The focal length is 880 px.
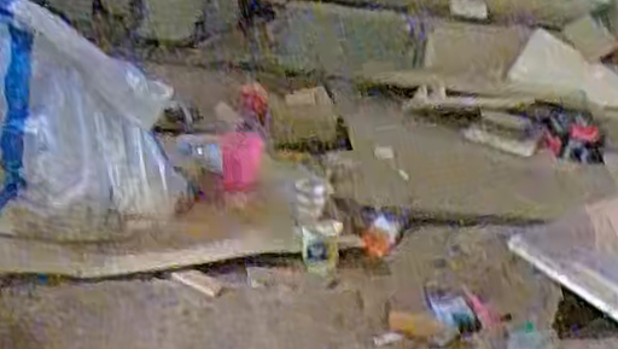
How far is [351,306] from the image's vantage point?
4.472 ft

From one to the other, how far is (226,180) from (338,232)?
231mm

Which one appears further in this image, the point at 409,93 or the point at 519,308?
the point at 409,93

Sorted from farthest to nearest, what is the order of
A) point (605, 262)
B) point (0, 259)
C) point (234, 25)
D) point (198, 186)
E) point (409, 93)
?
1. point (234, 25)
2. point (409, 93)
3. point (198, 186)
4. point (0, 259)
5. point (605, 262)

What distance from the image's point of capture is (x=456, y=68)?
7.015 ft

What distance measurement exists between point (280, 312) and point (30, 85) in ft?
1.723

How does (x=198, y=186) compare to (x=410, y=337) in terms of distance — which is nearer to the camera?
(x=410, y=337)

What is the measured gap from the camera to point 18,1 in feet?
4.317

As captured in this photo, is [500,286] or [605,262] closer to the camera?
[605,262]

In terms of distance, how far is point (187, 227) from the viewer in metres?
1.496

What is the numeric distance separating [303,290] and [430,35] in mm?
930

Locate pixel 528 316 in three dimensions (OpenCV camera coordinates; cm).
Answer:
(35.1, 22.8, 140.7)

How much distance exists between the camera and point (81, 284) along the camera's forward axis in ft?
4.348

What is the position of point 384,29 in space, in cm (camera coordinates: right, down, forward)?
(18.6, -35.7, 215.3)

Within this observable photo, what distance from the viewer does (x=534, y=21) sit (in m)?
2.099

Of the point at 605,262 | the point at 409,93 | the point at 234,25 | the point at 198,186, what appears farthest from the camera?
the point at 234,25

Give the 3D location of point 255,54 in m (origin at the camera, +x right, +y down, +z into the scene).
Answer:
(-0.135, -0.300, 2.205)

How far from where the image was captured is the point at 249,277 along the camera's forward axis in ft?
4.528

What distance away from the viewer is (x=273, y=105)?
6.228 ft

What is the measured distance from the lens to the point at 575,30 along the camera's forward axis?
7.016 ft

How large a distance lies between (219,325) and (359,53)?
1.211 m

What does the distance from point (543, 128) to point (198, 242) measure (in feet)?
2.691

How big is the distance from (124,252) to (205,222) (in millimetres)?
176
